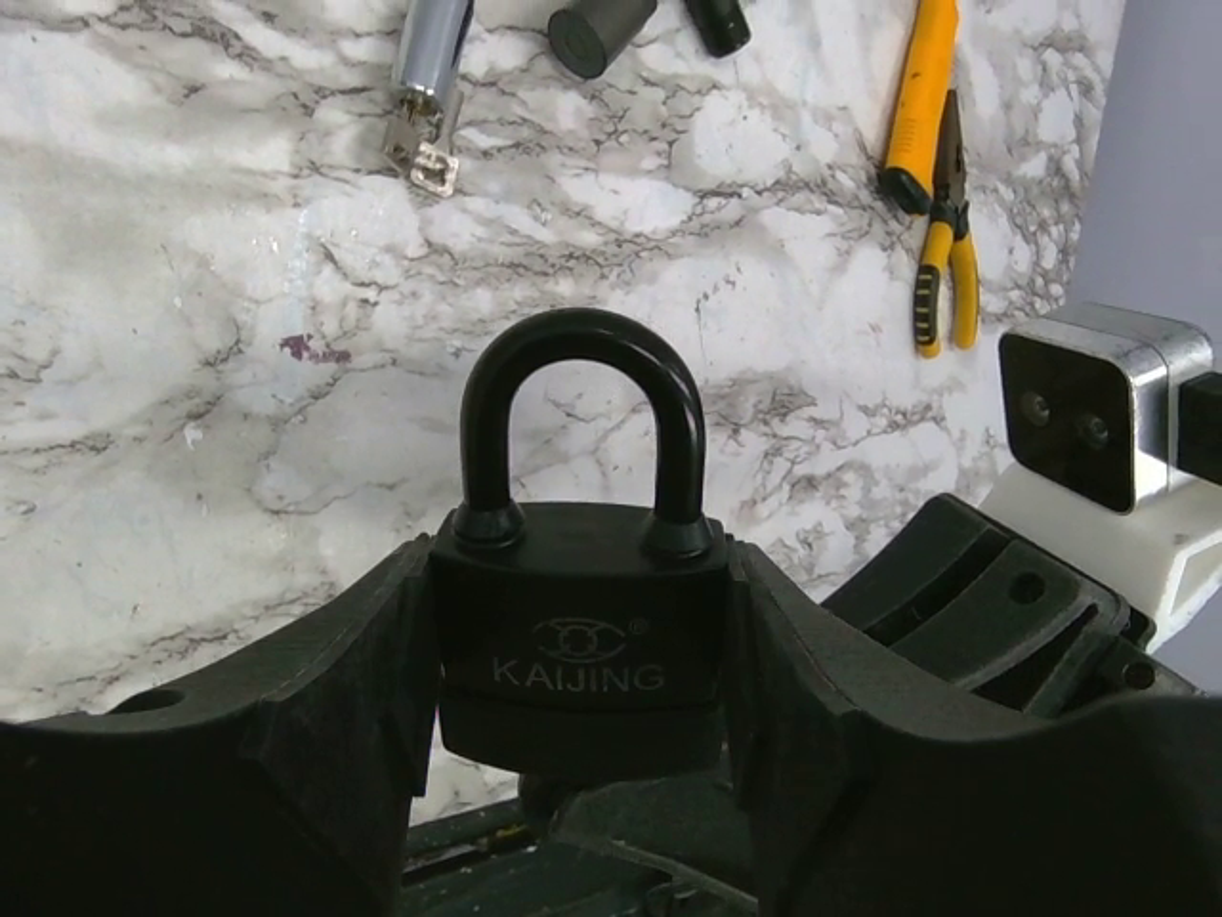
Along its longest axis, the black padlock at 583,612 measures 0.082 m.
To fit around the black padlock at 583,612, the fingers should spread 0.052 m.
